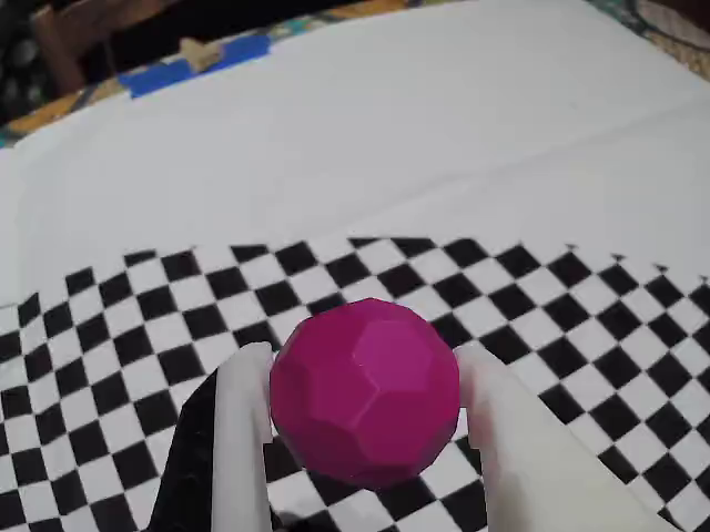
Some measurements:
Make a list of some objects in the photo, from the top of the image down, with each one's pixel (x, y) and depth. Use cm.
1. wooden chair: [63, 37], 46.3 cm
2. blue tape: [240, 50], 48.4 cm
3. black and white checkered sheet: [99, 367], 26.2 cm

